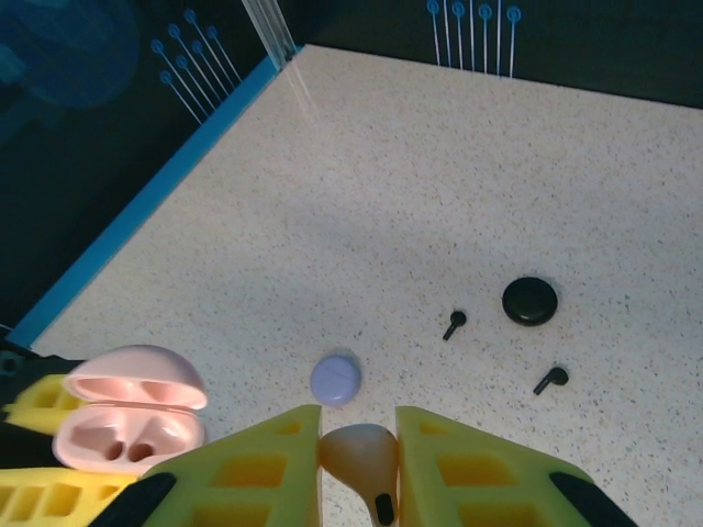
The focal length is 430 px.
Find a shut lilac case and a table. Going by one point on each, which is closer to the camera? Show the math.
Shut lilac case: pixel (335, 378), depth ≈ 41.5 cm
Table: pixel (615, 154), depth ≈ 47.5 cm
Depths: 41.5 < 47.5
Answer: shut lilac case
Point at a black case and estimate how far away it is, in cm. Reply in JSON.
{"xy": [529, 300], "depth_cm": 40.1}
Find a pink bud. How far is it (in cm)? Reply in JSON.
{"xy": [363, 452], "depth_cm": 8.1}
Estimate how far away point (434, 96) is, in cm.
60.2
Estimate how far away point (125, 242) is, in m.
0.637
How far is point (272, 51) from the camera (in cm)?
78.4
